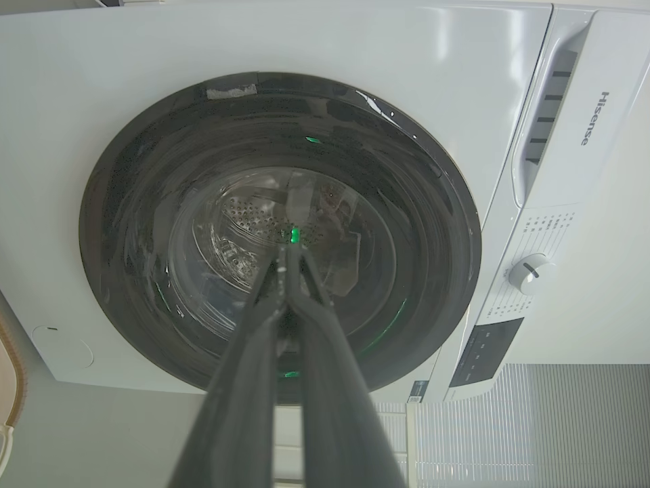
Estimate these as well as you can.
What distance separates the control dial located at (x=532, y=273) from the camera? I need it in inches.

around 18.3 in

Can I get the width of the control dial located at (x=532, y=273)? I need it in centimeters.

around 5.6 cm

